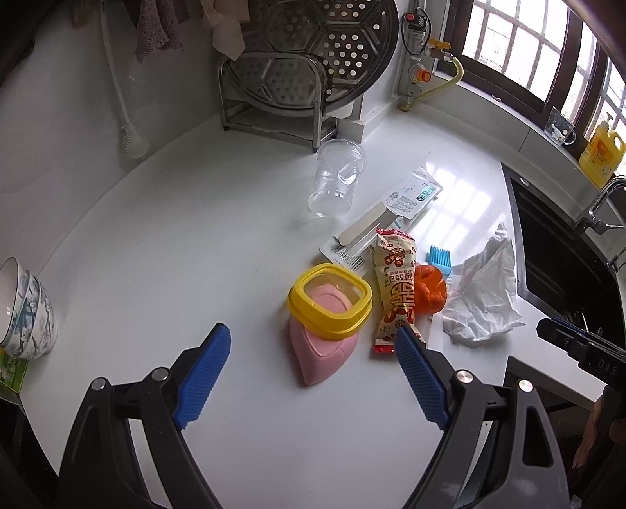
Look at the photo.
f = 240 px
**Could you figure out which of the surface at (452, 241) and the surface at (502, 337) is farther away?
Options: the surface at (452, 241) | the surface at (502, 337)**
the surface at (452, 241)

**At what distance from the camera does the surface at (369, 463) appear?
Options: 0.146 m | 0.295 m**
0.146 m

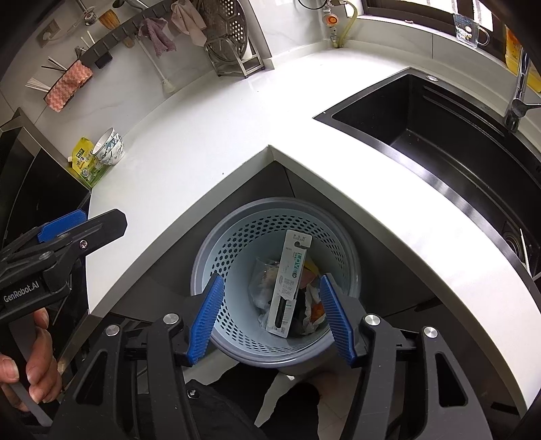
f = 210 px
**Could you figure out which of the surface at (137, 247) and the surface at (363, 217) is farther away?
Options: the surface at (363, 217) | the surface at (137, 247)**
the surface at (137, 247)

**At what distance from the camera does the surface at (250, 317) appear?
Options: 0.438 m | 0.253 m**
0.438 m

